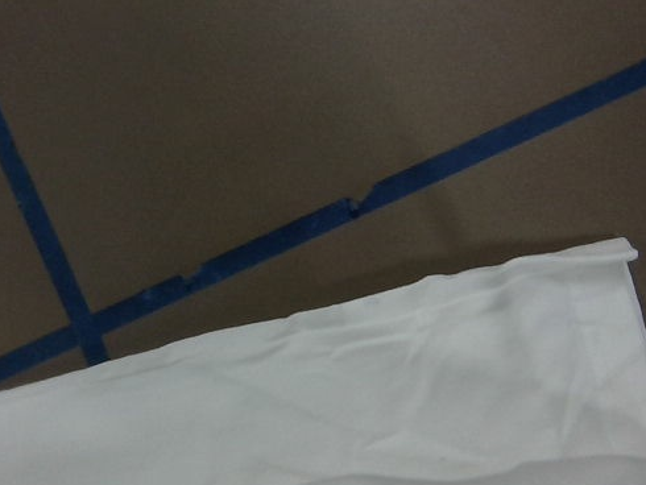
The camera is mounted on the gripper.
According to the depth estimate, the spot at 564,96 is 24 cm from the camera.
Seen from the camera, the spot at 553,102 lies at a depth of 24 cm.
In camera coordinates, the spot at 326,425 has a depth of 24 cm.
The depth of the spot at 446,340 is 24 cm.
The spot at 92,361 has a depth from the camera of 26 cm.
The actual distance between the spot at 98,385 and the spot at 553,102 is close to 22 cm.
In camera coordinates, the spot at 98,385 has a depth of 25 cm.
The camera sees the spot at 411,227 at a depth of 24 cm.
